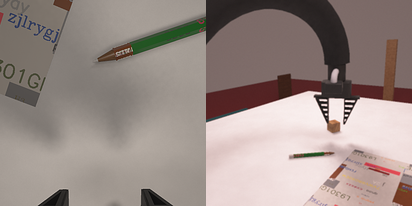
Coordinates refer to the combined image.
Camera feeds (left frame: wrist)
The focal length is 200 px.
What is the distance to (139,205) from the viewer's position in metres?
0.160

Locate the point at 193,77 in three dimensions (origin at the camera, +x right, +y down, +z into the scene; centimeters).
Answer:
(6.8, -1.9, 14.7)

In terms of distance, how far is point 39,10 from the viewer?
14.0 cm

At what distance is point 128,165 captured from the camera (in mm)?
155

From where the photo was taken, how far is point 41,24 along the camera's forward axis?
0.462ft

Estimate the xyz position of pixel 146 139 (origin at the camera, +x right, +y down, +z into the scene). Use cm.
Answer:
(3.4, 2.9, 15.3)

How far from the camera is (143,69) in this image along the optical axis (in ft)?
0.478

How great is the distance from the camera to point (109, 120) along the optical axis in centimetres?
15.1

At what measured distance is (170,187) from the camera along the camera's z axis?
15.8 cm

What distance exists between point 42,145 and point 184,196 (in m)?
0.122

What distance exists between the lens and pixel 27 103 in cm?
14.8

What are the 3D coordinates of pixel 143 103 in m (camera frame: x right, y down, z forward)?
(0.031, 0.000, 0.149)

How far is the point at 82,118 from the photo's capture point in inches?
5.92

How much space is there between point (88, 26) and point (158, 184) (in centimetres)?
13.4
